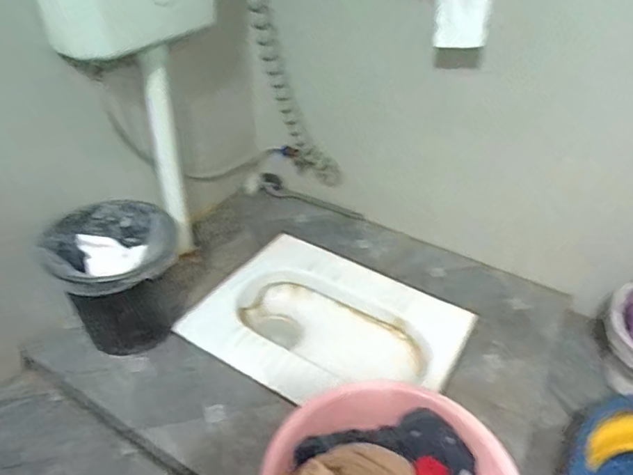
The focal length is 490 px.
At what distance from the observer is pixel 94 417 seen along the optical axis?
92.5cm

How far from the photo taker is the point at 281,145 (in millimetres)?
1381

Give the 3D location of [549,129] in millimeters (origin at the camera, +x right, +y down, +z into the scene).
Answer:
(576, -265, 1201)

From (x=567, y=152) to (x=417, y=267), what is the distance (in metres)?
0.473

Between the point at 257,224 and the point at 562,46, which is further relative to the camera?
the point at 257,224

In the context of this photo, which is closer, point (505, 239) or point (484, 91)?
point (484, 91)

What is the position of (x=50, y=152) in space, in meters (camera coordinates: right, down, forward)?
(-0.620, -0.199, 1.133)

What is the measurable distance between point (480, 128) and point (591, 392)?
661 millimetres

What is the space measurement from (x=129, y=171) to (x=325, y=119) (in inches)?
21.06

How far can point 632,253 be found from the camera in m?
1.217

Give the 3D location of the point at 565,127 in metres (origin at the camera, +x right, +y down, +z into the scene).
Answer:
(0.609, -0.268, 1.190)

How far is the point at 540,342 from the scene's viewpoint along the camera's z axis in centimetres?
105.2

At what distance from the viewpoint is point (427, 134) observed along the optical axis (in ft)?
4.218

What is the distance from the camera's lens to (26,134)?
1069 millimetres

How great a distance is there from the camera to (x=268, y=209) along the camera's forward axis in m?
1.518

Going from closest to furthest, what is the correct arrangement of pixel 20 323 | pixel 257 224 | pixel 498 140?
pixel 20 323, pixel 498 140, pixel 257 224

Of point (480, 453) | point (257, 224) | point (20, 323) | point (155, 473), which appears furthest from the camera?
point (257, 224)

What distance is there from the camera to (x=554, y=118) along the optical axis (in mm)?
1184

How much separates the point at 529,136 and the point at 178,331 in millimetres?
966

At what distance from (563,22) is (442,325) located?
0.700 m

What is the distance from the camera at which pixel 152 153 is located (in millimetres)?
1232

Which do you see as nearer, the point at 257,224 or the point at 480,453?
the point at 480,453

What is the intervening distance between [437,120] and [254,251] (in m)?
0.583
